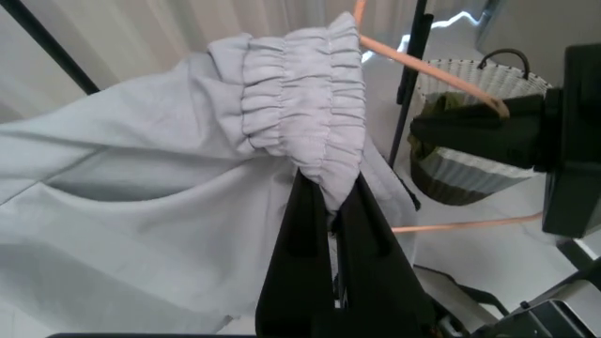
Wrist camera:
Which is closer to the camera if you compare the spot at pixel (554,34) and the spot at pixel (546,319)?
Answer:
The spot at pixel (546,319) is the nearer one.
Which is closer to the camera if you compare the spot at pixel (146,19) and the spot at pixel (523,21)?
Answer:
The spot at pixel (146,19) is the nearer one.
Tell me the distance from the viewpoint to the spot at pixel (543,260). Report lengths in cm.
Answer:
Estimated at 114 cm.
